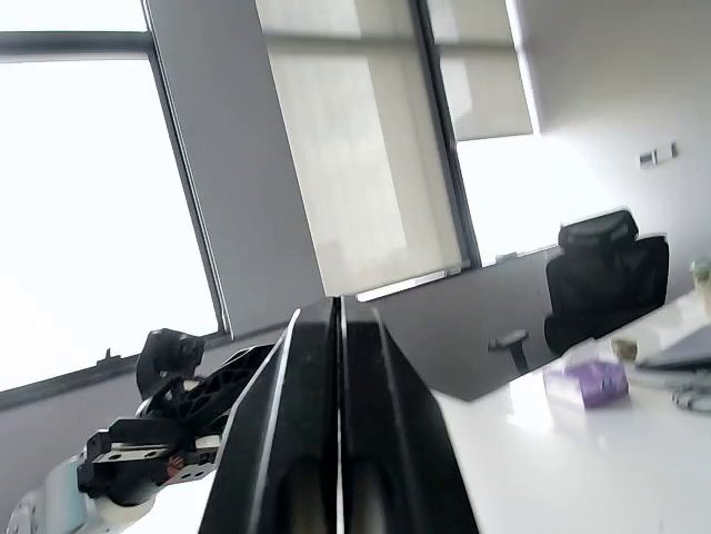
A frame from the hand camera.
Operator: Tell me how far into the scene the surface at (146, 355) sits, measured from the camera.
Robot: 23.7 cm
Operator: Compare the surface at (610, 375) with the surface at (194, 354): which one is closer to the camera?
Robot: the surface at (194, 354)
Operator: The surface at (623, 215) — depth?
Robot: 142.4 cm
